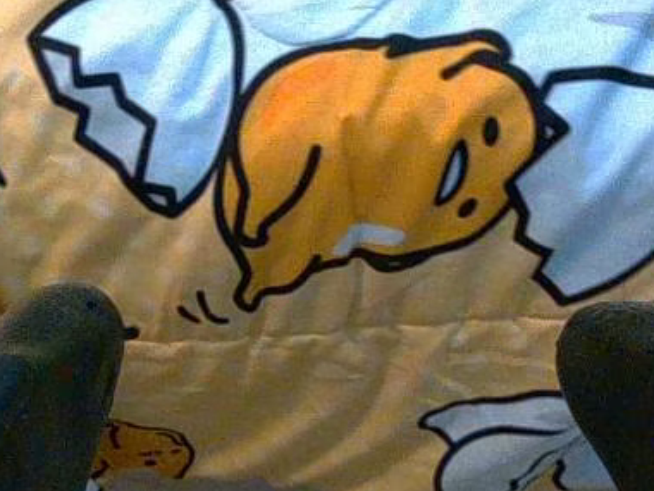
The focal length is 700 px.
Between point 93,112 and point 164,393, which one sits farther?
point 164,393

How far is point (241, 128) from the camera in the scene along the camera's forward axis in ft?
1.028

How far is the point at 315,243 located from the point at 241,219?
3.7cm

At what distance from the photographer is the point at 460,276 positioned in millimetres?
338

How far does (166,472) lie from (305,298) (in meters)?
0.261

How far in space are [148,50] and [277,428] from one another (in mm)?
248

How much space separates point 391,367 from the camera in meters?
0.388

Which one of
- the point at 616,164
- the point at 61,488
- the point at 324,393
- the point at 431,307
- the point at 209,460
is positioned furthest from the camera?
the point at 209,460

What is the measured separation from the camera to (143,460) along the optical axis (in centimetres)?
52.0

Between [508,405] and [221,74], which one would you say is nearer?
[221,74]

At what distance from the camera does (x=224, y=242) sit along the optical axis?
1.092 feet

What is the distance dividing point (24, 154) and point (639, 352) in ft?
1.004

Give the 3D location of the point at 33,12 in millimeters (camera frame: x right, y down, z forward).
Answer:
(-138, -109, 322)

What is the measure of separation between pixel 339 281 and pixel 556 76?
0.134 metres

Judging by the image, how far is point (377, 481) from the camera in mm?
471

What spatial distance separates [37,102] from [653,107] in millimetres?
271

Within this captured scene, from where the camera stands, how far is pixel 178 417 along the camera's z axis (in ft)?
1.485

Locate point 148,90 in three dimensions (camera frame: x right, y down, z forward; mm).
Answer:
(-82, -71, 317)

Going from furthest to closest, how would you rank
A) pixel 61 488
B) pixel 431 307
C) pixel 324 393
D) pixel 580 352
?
pixel 324 393 → pixel 431 307 → pixel 580 352 → pixel 61 488

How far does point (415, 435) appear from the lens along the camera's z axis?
42.7 cm

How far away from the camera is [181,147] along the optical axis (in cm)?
31.9

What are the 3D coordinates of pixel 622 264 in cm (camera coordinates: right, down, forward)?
(13.3, 0.9, 32.3)

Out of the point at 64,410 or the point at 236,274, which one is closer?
the point at 64,410
